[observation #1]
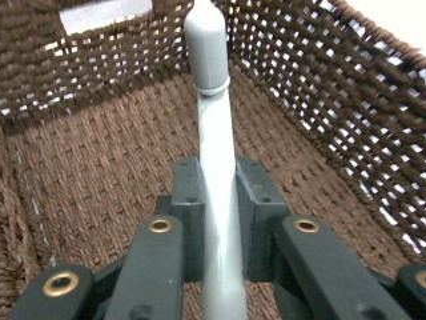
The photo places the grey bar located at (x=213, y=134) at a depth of 4.6 inches.
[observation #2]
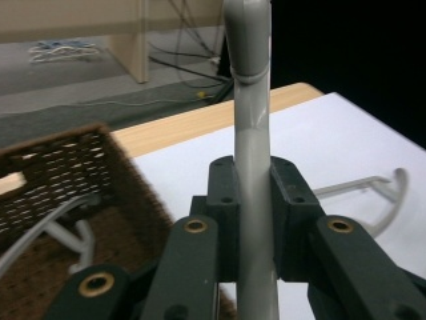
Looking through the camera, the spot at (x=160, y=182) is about 17.1 inches away.
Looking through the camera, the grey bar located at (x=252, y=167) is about 4.2 inches away.
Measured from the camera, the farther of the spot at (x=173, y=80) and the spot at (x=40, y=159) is the spot at (x=173, y=80).
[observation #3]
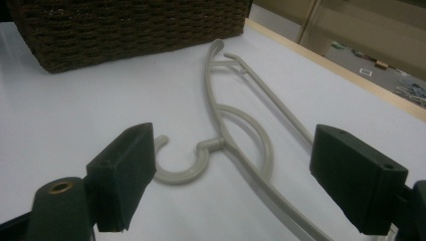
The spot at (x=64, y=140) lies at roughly 8.7 inches from the camera.
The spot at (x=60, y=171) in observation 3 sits 7.7 inches from the camera.
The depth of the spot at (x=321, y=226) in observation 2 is 2.8 inches.
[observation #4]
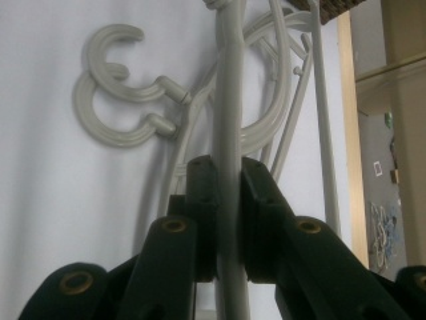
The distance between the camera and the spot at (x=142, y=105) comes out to 9.0 inches.
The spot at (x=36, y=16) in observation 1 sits 8.1 inches from the camera.
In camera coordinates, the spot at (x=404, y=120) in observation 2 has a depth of 41.4 inches.
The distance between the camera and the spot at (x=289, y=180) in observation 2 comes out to 3.6 inches.
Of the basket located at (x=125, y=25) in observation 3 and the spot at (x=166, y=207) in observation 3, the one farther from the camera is the basket located at (x=125, y=25) in observation 3.
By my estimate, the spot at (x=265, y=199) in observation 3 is 7.9 inches from the camera.
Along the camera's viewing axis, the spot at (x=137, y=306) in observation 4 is 1.9 inches out.
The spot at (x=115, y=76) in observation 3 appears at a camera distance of 12.3 inches.
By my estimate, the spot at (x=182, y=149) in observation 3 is 9.1 inches from the camera.
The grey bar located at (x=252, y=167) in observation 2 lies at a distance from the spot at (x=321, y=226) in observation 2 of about 1.6 inches.
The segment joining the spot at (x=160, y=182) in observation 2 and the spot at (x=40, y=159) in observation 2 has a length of 6.6 inches.
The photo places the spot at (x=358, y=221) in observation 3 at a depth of 2.9 inches.
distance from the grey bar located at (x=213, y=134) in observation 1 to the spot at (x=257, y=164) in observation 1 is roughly 0.8 inches
